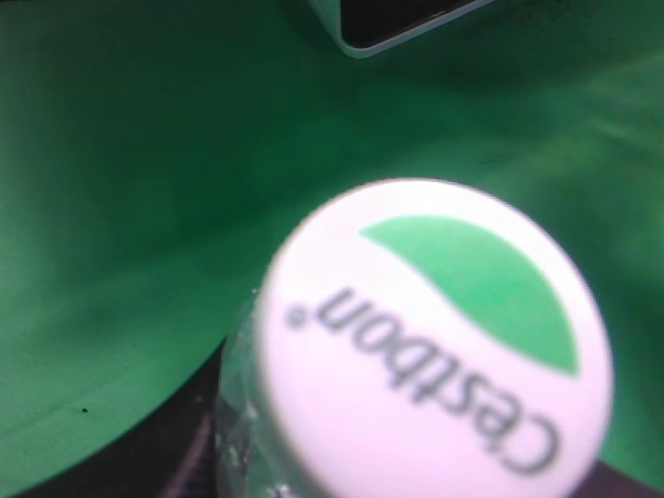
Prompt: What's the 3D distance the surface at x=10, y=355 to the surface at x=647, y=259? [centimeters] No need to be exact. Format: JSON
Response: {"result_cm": 47}

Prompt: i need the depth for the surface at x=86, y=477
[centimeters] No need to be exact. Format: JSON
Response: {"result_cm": 7}

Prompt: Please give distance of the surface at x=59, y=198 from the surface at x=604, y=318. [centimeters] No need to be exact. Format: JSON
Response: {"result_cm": 43}

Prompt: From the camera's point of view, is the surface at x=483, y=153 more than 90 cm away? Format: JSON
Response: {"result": false}

